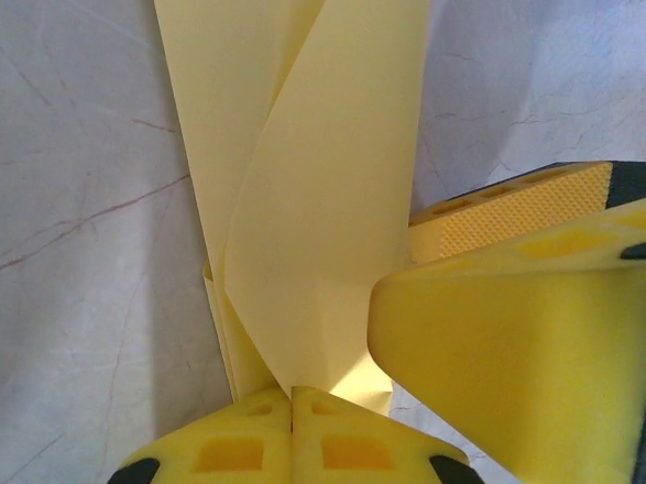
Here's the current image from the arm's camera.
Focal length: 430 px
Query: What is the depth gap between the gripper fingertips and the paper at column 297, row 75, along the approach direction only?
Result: 2.1 centimetres
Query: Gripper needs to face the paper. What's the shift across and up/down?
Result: 0.1 centimetres right; 6.6 centimetres up
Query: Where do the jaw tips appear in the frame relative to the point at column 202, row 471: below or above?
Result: above
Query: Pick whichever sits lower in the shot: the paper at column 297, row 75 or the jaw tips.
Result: the jaw tips
